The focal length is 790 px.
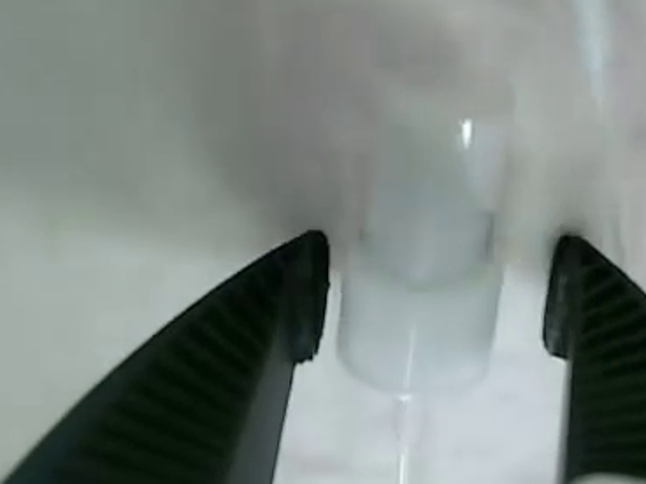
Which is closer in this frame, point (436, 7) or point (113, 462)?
point (113, 462)

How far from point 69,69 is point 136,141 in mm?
16

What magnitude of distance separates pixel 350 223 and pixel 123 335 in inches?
2.14

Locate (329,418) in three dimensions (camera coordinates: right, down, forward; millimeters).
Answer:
(2, 40, 183)

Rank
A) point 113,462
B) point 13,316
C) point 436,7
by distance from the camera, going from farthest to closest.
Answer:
point 13,316 > point 436,7 > point 113,462

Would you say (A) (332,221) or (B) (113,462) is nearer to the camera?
(B) (113,462)

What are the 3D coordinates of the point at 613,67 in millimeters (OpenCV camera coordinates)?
(50, -30, 131)

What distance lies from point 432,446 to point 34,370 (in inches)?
3.49

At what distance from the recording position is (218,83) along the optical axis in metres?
0.14

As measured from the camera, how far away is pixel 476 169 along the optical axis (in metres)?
0.14

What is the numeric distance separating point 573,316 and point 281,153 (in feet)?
0.19

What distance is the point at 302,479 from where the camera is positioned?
0.636ft

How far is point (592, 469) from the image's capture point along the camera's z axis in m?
0.09

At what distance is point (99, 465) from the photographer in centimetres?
9.3

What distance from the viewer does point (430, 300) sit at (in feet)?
0.47

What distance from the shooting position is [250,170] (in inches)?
5.80

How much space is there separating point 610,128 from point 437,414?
0.08 m

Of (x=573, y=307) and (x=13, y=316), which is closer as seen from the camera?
(x=573, y=307)

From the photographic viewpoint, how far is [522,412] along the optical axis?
0.18 metres

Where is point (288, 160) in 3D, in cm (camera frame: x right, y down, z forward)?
(-0.6, -1.5, 14.6)

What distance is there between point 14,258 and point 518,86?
0.334ft

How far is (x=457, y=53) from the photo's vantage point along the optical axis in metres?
0.13

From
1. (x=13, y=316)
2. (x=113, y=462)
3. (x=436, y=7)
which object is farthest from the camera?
(x=13, y=316)
